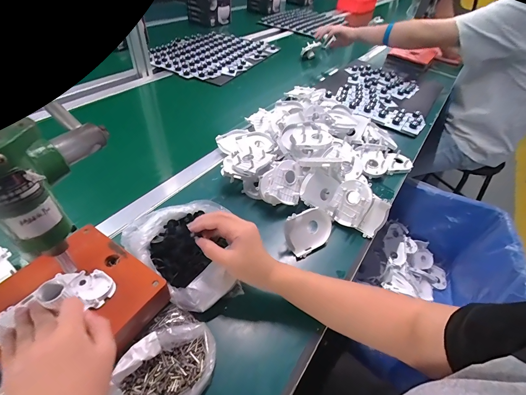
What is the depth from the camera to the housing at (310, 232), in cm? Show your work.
Opposite edges: (305, 210), (305, 257)
True span across the view: about 8.0 cm
Span in the image = 257 - 210 = 47 px
Focal length: about 270 px
Depth = focal length * true span / span in the image = 270 * 8.0 / 47 = 46.0 cm
